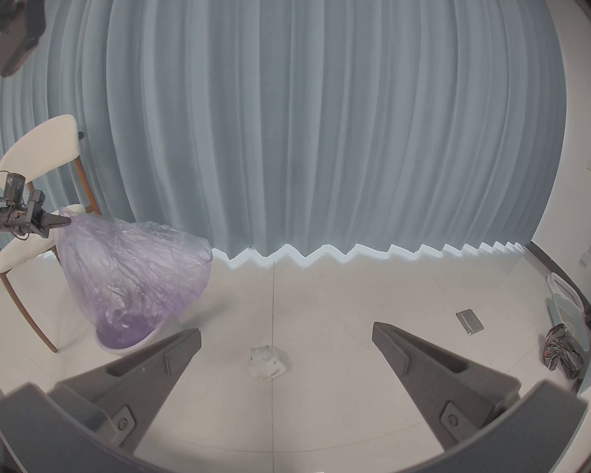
Which is the more faraway one, the point at <389, 305> or the point at <139, 305>?
The point at <389, 305>
the camera and the point at <356, 141> less than 130 centimeters apart? (Y/N)
Y
Quick one: depth of the point at <266, 190>?
~69.1 centimeters
The point at <274, 147> is how far from the camera?
~62.7 centimeters
